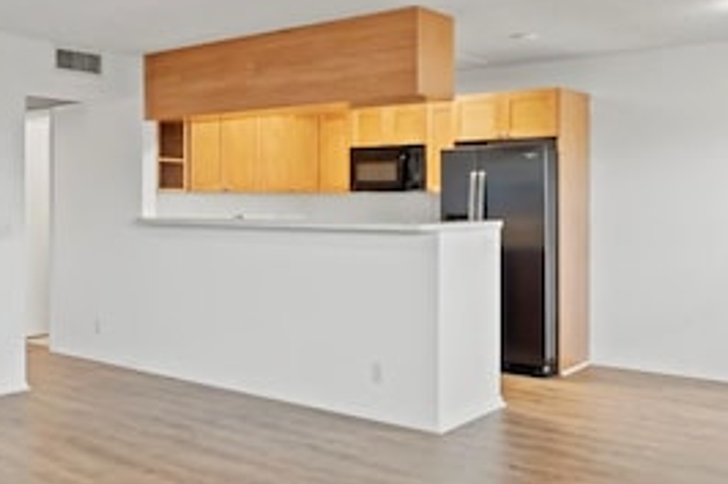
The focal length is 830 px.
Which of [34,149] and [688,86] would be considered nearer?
[688,86]

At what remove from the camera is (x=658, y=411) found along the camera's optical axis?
5620 millimetres

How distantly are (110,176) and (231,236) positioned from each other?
1451 millimetres

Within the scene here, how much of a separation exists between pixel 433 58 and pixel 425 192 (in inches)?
92.6

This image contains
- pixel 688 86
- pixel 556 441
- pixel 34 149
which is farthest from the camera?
pixel 34 149

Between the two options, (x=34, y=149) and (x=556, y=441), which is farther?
(x=34, y=149)

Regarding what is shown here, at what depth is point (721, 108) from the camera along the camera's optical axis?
21.4 feet

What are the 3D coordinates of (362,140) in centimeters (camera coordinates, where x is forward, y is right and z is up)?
(756, -4, 93)

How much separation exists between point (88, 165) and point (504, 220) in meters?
3.41

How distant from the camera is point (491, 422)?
5227mm

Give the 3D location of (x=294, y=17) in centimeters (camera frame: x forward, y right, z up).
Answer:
(513, -45, 141)

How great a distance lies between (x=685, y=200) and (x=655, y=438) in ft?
7.74

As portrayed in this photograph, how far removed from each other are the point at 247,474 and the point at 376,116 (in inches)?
163

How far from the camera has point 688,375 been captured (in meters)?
6.72

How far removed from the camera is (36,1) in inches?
181

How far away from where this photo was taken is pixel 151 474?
403 cm

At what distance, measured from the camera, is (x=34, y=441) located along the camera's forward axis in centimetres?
449

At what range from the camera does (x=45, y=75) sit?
5837mm

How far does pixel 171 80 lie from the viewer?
627 centimetres

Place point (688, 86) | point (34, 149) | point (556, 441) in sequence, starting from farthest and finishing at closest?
point (34, 149), point (688, 86), point (556, 441)

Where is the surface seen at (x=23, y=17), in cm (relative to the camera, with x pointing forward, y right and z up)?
(501, -218, 144)

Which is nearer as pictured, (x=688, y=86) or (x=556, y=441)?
(x=556, y=441)

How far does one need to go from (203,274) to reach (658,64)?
385 centimetres
